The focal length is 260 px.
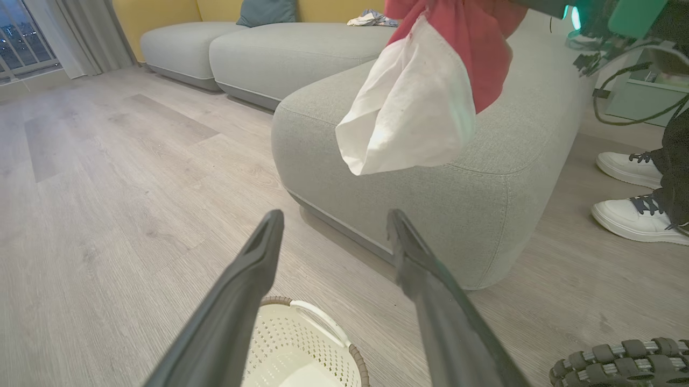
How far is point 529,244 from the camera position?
651mm

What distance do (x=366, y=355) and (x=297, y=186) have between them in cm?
38.5

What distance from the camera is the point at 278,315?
0.435 m

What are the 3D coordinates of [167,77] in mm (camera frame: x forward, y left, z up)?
(2179, 1465, 907)

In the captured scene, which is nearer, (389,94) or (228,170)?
(389,94)

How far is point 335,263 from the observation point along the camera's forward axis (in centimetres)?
64.7

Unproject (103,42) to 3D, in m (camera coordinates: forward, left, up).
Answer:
(2.518, 2.391, 1.437)

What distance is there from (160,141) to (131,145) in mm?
129

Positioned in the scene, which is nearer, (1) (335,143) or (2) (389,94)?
(2) (389,94)

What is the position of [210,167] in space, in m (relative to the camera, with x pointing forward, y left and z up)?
(1.029, 0.516, 0.068)

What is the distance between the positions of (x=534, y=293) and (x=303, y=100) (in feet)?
2.111

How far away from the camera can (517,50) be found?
2.306ft

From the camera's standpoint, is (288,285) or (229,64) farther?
(229,64)

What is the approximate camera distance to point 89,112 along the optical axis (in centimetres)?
165.6

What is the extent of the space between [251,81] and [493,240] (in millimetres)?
1346

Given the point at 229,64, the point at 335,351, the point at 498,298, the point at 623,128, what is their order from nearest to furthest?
the point at 335,351 < the point at 498,298 < the point at 623,128 < the point at 229,64

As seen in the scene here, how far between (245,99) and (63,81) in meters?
2.411

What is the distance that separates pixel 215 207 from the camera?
844 millimetres

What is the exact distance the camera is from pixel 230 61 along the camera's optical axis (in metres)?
1.408

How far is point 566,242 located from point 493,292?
0.889 feet

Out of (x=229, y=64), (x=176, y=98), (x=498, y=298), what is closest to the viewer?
(x=498, y=298)

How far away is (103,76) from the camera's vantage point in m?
2.465

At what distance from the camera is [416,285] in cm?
8.0
